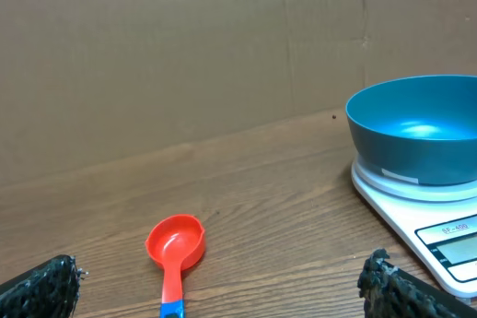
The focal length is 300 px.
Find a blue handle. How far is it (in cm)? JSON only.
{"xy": [172, 313], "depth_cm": 26.1}
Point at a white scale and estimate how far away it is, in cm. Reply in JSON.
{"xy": [453, 220], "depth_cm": 27.5}
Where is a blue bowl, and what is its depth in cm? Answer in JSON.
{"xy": [435, 123], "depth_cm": 37.3}
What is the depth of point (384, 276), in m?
0.09
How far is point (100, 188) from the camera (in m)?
0.53
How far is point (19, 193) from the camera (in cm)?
59.0
